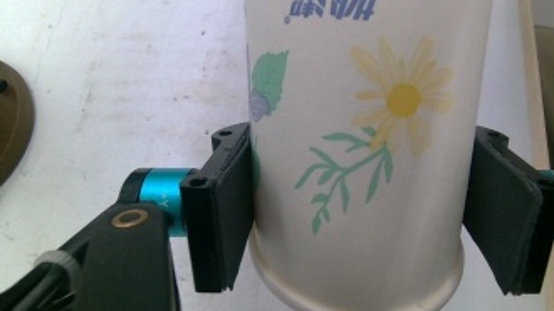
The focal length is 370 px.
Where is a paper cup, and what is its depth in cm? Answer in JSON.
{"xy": [368, 15], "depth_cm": 6.8}
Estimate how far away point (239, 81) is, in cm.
22.1
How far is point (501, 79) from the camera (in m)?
0.21
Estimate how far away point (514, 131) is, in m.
0.20
